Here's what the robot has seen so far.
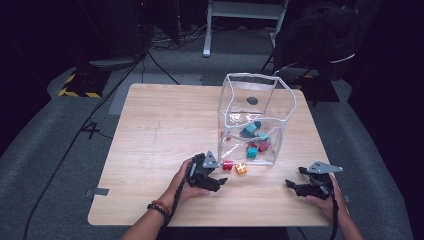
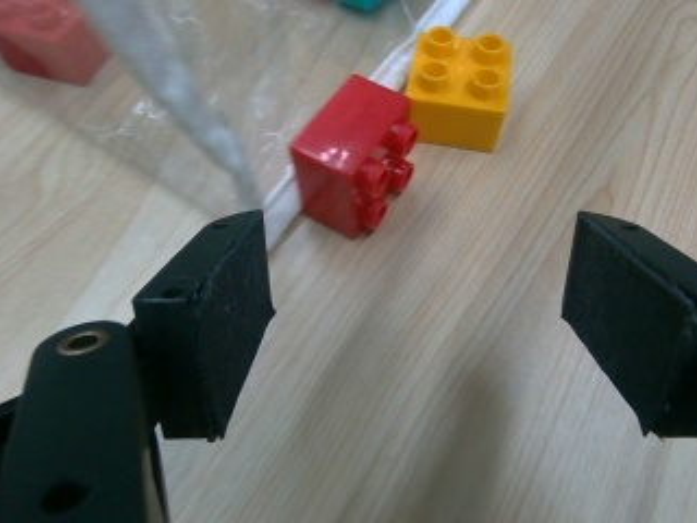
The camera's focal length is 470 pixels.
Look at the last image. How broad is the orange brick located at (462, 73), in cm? 3.1 centimetres
